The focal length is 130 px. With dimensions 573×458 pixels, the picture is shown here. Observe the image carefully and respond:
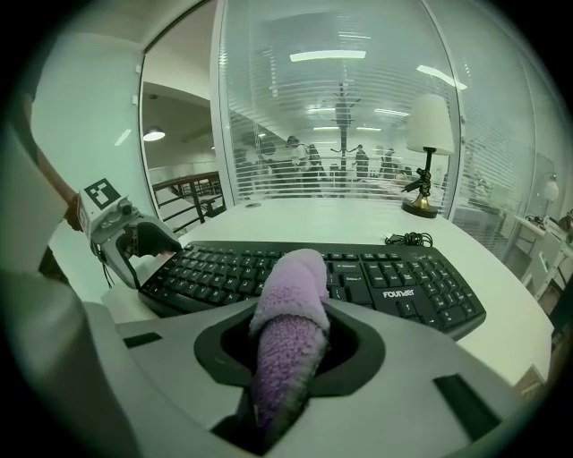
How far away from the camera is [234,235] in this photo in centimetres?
29.7

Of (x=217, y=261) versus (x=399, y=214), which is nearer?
(x=217, y=261)

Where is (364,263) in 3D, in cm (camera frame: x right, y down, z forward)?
(9.5, 4.1, 15.2)

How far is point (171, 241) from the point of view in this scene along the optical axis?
0.203 metres

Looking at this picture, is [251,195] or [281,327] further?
[251,195]

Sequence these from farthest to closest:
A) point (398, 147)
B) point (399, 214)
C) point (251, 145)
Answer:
point (251, 145)
point (398, 147)
point (399, 214)

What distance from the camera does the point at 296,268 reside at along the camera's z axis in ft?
0.326

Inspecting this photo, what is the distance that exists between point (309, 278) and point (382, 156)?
58.1cm

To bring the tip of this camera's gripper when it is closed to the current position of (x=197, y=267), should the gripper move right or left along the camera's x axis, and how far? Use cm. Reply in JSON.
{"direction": "left", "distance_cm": 12.0}

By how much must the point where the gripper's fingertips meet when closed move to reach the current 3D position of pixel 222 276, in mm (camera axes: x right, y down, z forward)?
(-72, 3, 42)

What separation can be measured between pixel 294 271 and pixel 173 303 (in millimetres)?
141

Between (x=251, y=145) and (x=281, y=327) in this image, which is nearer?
(x=281, y=327)

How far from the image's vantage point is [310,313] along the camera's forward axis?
0.196 feet

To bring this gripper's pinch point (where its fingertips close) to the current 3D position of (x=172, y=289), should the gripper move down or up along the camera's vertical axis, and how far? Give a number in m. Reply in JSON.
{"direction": "down", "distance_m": 0.020}

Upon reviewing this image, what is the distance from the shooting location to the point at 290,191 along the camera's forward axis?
57.9 centimetres

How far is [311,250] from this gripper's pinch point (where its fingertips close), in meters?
0.048

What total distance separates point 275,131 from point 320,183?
0.292m

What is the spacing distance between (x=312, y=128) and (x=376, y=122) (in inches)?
9.85

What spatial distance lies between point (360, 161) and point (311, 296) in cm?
56.3

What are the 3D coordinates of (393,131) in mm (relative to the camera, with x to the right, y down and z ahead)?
(404, -377, 372)

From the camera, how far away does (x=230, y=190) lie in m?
0.618

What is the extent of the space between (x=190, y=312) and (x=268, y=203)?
0.475 m

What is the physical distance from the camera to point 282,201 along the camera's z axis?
0.546 metres

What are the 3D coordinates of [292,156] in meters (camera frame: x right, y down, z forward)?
(0.017, -0.306, 0.518)

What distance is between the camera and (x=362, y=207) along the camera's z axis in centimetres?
41.0

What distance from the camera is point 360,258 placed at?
0.525 ft

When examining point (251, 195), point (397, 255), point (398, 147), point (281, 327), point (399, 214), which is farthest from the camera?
point (251, 195)
